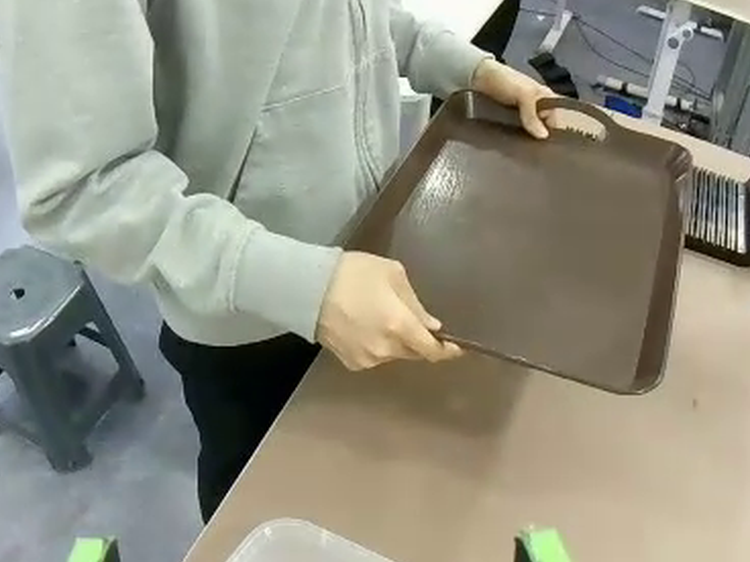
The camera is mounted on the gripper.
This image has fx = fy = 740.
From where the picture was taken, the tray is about 67.4 centimeters away.
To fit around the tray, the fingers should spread 29.2 centimeters.
